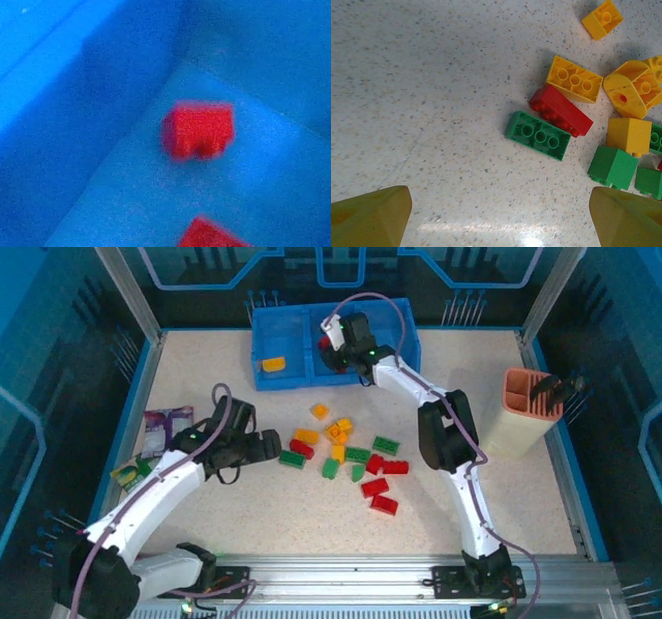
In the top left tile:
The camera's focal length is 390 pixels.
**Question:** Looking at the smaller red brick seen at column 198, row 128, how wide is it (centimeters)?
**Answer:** 4.2 cm

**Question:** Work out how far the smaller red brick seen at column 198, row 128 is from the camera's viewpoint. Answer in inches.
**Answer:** 8.3 in

